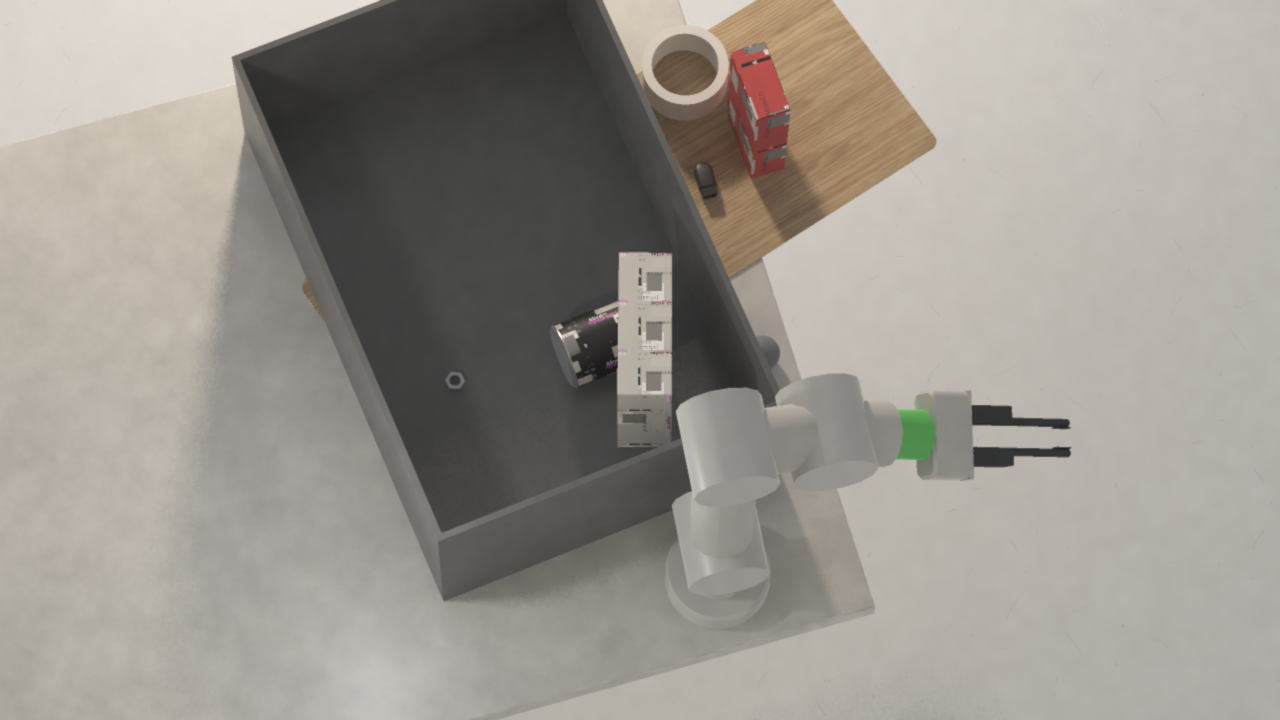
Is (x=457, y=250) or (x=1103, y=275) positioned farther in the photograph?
(x=1103, y=275)

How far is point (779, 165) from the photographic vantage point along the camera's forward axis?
5519 millimetres

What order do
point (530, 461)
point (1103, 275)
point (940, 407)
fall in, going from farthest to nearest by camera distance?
1. point (1103, 275)
2. point (530, 461)
3. point (940, 407)

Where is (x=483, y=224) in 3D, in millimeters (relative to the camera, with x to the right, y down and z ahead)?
(-176, -153, 5508)

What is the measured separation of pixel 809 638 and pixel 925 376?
1.227 feet

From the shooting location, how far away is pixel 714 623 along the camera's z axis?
5333 mm

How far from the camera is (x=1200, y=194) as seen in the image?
623.1cm

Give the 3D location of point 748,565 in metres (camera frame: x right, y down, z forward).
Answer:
(0.115, 0.218, 5.188)

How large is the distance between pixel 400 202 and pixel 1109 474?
1.087 metres

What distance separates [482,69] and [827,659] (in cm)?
92.7

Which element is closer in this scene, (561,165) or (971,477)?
(971,477)

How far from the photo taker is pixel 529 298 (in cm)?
547.9

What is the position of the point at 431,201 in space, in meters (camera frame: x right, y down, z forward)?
(-0.235, -0.179, 5.516)

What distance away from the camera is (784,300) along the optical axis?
6.177 metres

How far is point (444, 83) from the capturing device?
5.564 m

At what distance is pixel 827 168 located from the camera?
5.536 meters

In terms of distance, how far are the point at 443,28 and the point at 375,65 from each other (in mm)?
89

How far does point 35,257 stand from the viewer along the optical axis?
5.492 meters

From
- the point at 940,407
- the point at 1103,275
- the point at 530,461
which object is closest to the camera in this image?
the point at 940,407

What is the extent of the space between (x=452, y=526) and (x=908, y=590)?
0.860 metres

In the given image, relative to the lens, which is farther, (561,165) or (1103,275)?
(1103,275)

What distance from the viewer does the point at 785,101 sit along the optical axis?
5373 mm

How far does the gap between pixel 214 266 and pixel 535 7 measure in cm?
46.6
